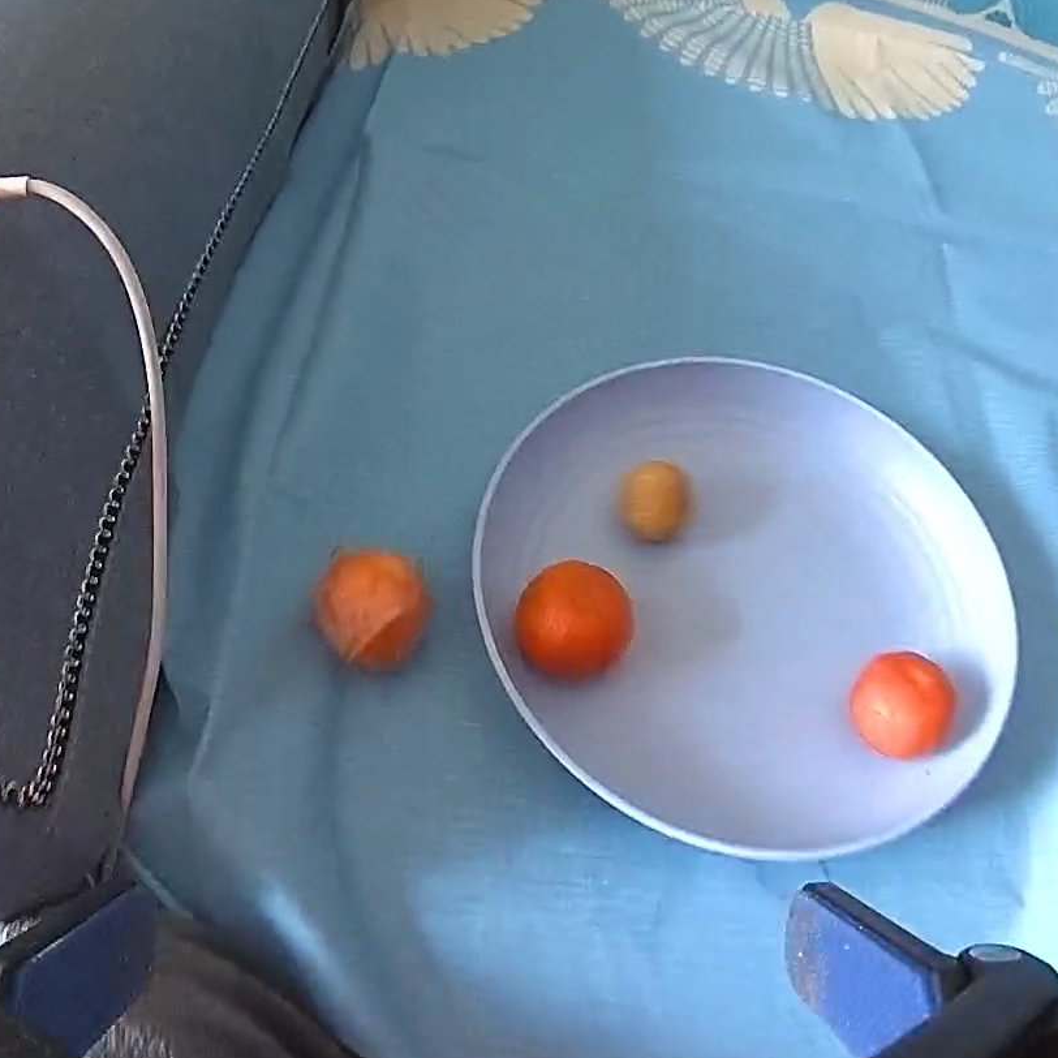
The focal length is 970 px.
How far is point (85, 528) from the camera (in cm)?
27.9
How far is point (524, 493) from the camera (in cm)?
33.5
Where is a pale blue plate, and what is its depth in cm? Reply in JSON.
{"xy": [828, 546], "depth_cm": 34.6}
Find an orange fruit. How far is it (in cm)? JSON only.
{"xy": [573, 623], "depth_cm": 30.2}
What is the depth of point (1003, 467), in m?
0.375
